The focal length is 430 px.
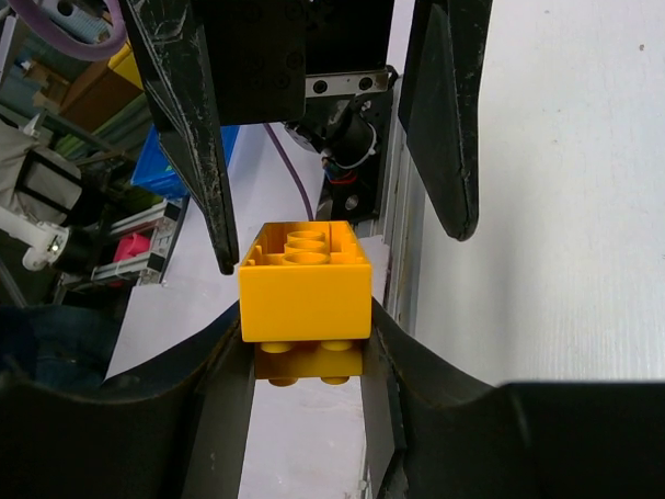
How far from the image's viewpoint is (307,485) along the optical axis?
42.4cm

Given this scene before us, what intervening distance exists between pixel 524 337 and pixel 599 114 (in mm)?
211

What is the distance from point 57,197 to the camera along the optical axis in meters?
2.058

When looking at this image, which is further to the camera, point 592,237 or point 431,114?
point 592,237

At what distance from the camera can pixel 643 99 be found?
1.188 feet

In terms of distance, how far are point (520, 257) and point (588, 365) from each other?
10.5 cm

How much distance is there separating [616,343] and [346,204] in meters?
0.322

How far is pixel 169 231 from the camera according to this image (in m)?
0.847

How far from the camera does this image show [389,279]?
1.521 ft

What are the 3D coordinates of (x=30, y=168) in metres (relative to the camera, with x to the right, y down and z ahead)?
(-1.412, -0.378, 1.978)

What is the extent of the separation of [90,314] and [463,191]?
1099mm

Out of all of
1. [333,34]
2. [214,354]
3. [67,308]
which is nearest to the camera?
[214,354]

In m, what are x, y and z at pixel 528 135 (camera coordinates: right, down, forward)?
(0.192, -0.112, 0.421)

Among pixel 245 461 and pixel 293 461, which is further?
pixel 245 461

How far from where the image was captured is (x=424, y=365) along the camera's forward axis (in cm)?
8.6

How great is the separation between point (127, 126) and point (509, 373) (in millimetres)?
4358

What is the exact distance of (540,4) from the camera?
47.4 centimetres

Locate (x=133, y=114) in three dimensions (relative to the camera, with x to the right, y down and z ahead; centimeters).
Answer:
(-187.5, -126.6, 400.8)

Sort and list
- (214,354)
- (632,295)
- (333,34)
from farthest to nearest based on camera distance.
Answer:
(632,295) > (333,34) > (214,354)

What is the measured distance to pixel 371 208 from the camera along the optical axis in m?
0.507

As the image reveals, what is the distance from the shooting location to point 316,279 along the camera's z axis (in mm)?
102

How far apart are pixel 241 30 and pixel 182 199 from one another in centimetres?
76.7

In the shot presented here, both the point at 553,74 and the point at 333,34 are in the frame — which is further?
the point at 553,74
